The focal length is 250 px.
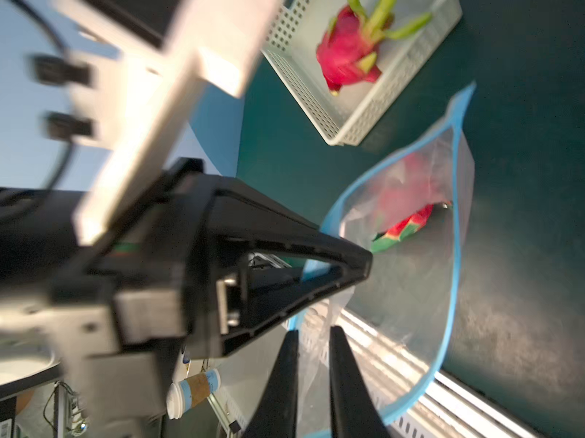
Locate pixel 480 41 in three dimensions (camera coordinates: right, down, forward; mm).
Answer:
(256, -226, 314)

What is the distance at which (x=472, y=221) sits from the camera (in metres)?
0.329

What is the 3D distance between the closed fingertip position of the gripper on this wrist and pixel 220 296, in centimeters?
4.2

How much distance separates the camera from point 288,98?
0.597 m

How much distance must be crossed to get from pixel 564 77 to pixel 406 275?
0.301m

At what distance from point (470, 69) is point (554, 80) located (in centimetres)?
9.2

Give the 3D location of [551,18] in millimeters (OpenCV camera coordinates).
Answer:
(303, -218, 263)

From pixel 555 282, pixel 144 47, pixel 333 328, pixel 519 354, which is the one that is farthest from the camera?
pixel 519 354

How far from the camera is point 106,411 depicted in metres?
0.075

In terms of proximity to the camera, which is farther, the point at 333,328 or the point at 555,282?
the point at 555,282

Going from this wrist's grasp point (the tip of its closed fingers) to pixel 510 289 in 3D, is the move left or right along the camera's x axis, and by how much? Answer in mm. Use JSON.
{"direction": "right", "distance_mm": 267}

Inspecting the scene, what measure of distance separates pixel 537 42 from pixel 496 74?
0.045 meters

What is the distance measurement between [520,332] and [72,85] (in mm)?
451

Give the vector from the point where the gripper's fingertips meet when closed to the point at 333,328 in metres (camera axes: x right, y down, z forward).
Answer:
(0.006, -0.009, -0.004)

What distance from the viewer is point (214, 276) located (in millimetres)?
93

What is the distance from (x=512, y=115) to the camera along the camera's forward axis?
0.962 feet

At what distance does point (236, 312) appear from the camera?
10.8cm

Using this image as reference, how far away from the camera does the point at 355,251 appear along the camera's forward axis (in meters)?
0.115

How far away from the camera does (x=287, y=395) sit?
67 millimetres

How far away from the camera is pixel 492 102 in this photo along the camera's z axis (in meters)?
0.307

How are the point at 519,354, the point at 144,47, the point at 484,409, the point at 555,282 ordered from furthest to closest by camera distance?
1. the point at 484,409
2. the point at 519,354
3. the point at 555,282
4. the point at 144,47

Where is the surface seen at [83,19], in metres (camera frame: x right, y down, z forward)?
(-0.058, -0.051, 0.068)

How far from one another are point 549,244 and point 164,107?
398 mm

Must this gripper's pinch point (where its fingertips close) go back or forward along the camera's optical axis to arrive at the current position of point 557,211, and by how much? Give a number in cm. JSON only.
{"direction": "forward", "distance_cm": 17.2}

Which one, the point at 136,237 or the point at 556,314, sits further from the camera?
the point at 556,314

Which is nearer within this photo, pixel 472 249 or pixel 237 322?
pixel 237 322

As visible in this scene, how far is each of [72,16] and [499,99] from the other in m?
0.415
